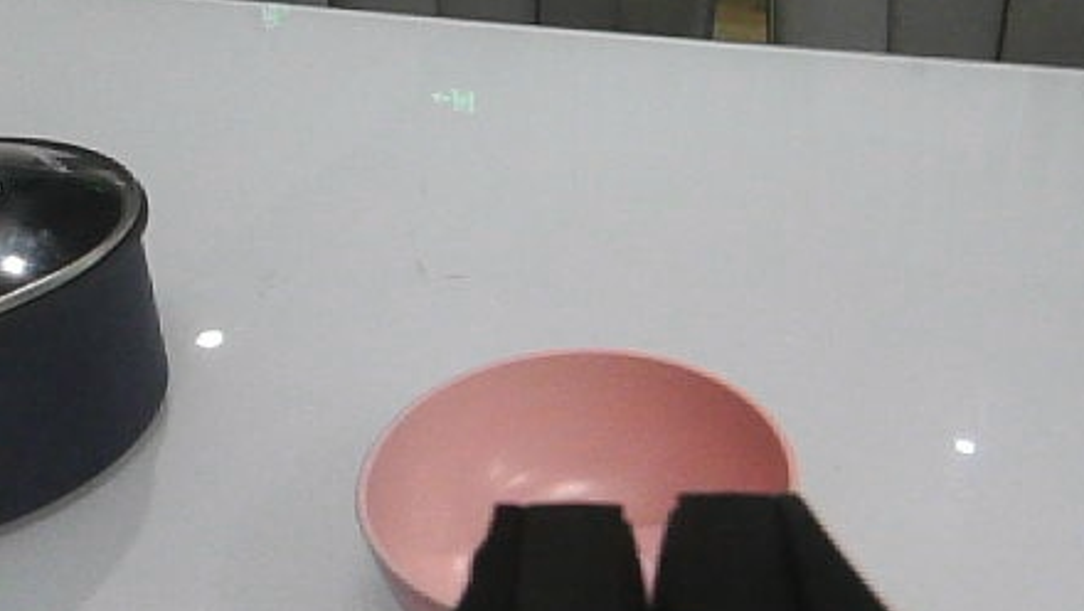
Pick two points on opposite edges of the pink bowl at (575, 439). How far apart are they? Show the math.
Physical span: about 13.7 cm
Edges: (359, 522), (778, 429)
Span in pixels = sqrt((778 - 359)^2 + (522 - 429)^2) = 429 px
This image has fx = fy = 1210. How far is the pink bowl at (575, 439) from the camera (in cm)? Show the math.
Depth = focal length * physical span / span in pixels = 1210 * 13.7 / 429 = 38.6 cm
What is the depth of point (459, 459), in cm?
41.0
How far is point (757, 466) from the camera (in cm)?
40.7
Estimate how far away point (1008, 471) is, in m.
0.468
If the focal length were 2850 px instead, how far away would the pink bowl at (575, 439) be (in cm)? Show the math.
Depth = focal length * physical span / span in pixels = 2850 * 13.7 / 429 = 91.0 cm
